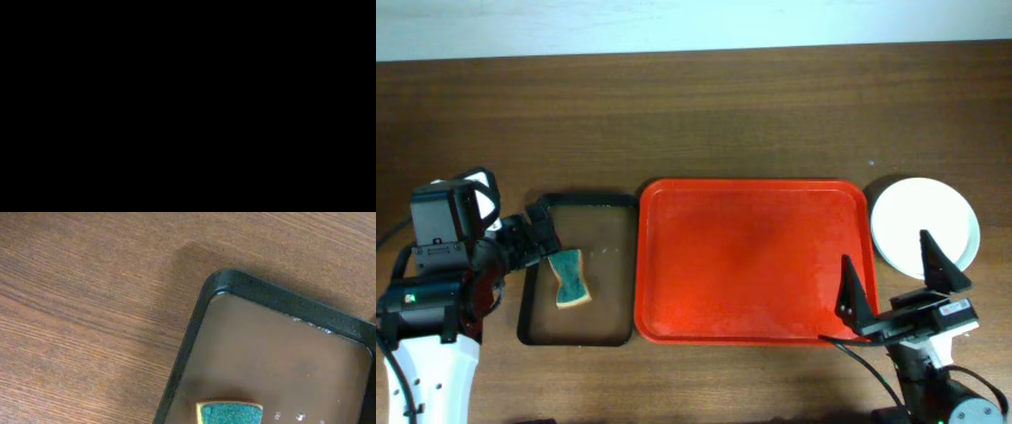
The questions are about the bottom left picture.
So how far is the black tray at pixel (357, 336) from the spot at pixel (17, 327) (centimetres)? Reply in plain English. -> From the black tray at pixel (357, 336) to the spot at pixel (17, 327) it is 30.3 cm.
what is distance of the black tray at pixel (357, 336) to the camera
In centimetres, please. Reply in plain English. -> From where the picture was taken, the black tray at pixel (357, 336) is about 30.6 cm away.
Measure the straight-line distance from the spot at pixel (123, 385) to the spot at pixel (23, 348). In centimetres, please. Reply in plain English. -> The actual distance between the spot at pixel (123, 385) and the spot at pixel (23, 348) is close to 8.6 cm.
